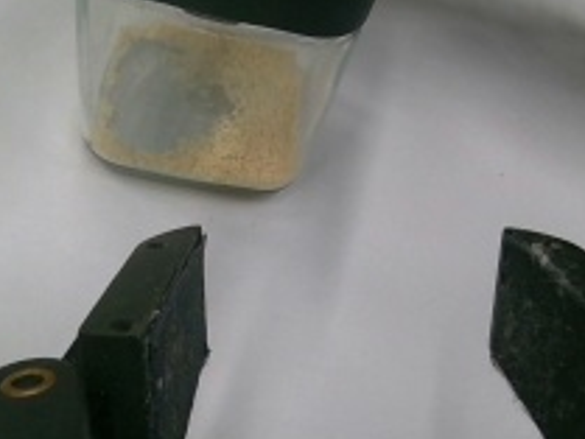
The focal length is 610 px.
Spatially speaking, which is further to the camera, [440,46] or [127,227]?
[440,46]

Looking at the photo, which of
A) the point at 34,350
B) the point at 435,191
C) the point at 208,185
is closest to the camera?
the point at 34,350

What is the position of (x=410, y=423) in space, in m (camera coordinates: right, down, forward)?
(0.034, 0.059, 0.171)

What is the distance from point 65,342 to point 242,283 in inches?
2.08

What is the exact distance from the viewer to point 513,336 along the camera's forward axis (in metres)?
0.097

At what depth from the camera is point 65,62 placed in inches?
8.46

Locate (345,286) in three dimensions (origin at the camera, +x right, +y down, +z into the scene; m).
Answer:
(0.017, 0.022, 0.193)

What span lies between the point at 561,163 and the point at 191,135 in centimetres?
16.3

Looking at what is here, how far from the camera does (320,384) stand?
6.73 inches

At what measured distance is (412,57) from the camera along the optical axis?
26.9cm

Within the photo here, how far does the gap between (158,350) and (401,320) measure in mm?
127

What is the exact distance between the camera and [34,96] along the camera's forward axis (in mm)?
203

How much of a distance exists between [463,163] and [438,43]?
0.230 feet

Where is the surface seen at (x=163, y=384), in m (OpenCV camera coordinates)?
(-0.017, 0.022, 0.078)

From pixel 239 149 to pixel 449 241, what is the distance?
0.280 ft

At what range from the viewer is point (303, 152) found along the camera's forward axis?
0.182m

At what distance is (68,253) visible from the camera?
0.570ft

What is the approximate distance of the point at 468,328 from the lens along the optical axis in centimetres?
19.5

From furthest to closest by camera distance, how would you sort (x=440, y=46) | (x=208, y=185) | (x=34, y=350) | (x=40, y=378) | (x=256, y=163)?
(x=440, y=46)
(x=208, y=185)
(x=256, y=163)
(x=34, y=350)
(x=40, y=378)

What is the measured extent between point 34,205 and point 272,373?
0.086 meters

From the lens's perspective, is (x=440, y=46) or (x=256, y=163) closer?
(x=256, y=163)

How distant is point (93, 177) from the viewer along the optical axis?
7.51 inches
